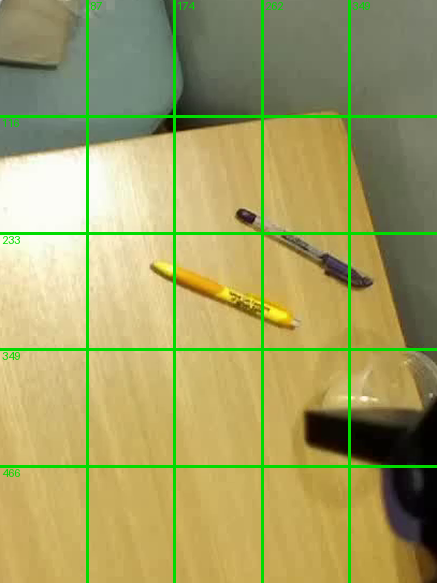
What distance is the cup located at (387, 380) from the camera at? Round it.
The picture puts the cup located at (387, 380) at a depth of 28 inches.
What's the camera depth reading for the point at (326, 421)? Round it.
Along the camera's viewing axis, the point at (326, 421) is 6 inches out.
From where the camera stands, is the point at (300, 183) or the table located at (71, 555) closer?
Of the table located at (71, 555) and the point at (300, 183), the one nearer the lens is the table located at (71, 555).
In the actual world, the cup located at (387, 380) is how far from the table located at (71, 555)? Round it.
From the cup located at (387, 380) to the table located at (71, 555) it is 13 inches.
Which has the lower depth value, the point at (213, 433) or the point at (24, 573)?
Weighing the point at (213, 433) against the point at (24, 573) for camera distance, the nearer is the point at (24, 573).
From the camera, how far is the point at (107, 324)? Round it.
The distance from the camera to the point at (107, 324) is 23 inches.
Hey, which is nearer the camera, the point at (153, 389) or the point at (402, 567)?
For the point at (153, 389) versus the point at (402, 567), closer to the camera is the point at (153, 389).
